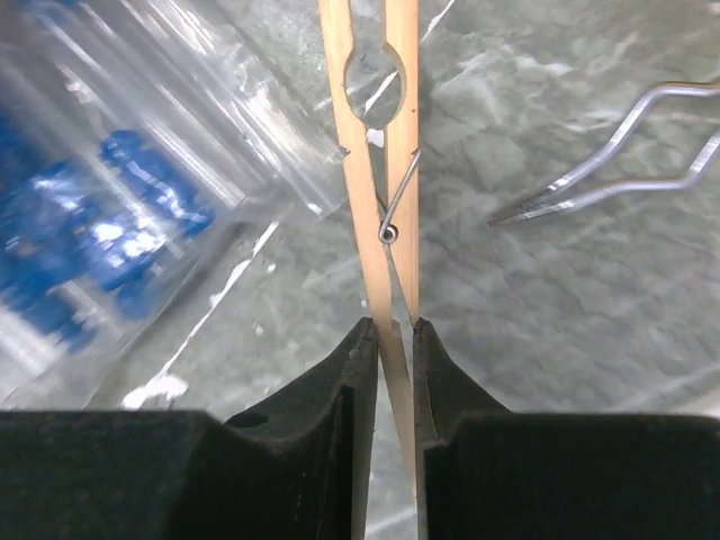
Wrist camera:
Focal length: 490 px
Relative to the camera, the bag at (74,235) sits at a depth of 0.151 metres.
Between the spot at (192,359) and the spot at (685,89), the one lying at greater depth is the spot at (192,359).
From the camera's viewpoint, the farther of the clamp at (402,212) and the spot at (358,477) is the clamp at (402,212).
